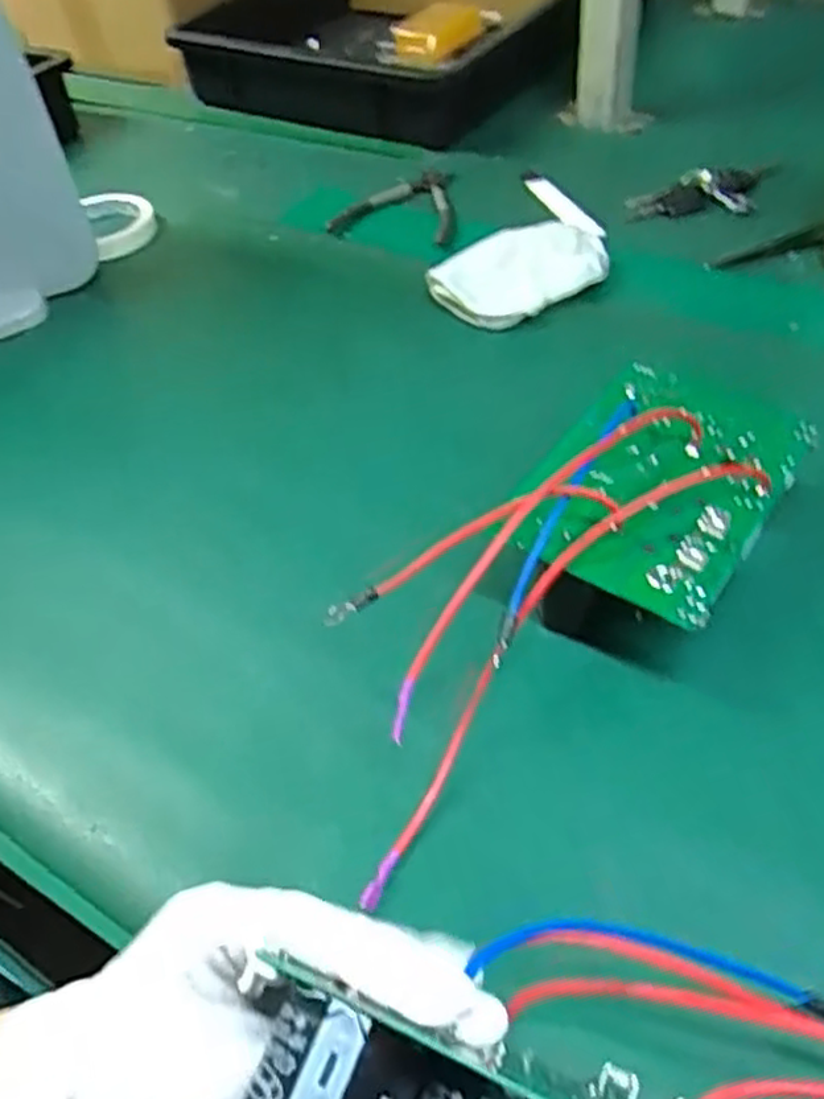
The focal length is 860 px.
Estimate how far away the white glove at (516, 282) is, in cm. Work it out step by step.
Edges: (445, 310), (594, 235)
Physical size ≈ 12.9 cm
Size in pixels = √((594 − 445)² + (310 − 235)²) = 167 px
Distance = focal length × physical size ÷ size in pixels = 860 × 12.9 ÷ 167 = 66.4 cm
